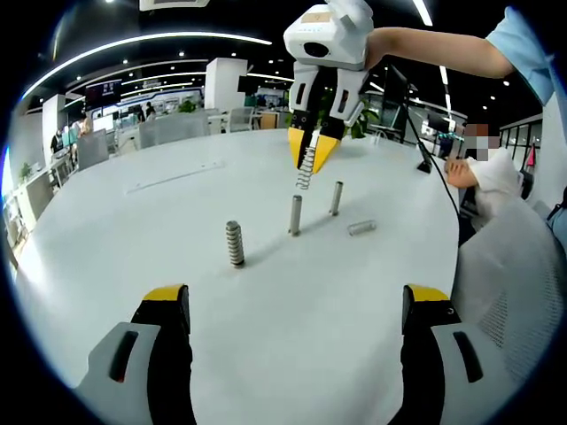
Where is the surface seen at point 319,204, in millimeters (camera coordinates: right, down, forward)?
(52, -6, 347)

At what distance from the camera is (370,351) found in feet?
0.391

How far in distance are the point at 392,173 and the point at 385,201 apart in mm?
276

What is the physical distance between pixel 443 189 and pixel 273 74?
643.0 cm

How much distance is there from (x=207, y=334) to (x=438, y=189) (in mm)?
713

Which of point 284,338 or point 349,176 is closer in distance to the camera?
point 284,338

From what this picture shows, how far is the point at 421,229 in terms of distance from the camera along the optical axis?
0.291 meters

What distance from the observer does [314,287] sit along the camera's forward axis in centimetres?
18.8

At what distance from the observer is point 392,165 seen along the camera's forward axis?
0.682 m

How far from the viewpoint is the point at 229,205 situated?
0.321m

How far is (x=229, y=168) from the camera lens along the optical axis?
0.486 m

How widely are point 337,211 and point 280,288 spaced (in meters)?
0.189

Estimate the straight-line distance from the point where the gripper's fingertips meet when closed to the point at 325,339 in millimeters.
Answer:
68

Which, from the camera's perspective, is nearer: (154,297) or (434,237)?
(154,297)

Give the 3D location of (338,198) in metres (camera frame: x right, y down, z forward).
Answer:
(0.079, -0.014, 0.303)

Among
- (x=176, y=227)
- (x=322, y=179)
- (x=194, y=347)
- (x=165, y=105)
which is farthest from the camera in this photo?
(x=165, y=105)

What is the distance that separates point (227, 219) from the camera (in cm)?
28.6

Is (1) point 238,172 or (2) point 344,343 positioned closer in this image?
(2) point 344,343

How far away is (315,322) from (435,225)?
32.5cm

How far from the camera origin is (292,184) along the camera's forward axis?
418mm

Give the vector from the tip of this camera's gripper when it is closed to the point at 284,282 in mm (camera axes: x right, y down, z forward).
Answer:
(-10, 23, 77)

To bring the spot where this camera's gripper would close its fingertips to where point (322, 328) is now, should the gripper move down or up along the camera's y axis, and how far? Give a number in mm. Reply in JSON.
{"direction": "down", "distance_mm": 53}

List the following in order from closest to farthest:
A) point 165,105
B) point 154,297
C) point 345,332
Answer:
point 154,297 < point 345,332 < point 165,105

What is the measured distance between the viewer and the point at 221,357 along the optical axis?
0.364 ft

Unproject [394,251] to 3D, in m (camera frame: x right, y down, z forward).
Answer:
(0.152, 0.065, 0.240)

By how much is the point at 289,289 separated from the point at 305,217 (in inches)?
5.66

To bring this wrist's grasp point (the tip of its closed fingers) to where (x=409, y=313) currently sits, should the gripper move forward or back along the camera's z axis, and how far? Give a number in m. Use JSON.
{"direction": "back", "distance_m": 0.046}
